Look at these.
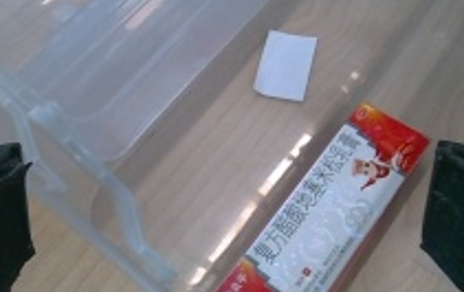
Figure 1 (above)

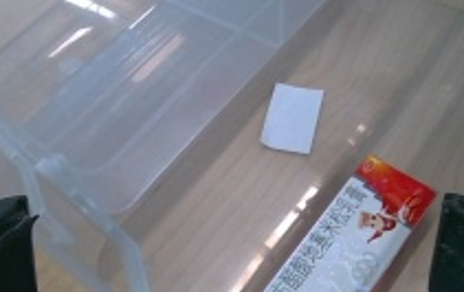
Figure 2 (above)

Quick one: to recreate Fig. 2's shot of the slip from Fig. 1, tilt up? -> Yes
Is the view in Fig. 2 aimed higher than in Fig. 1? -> Yes
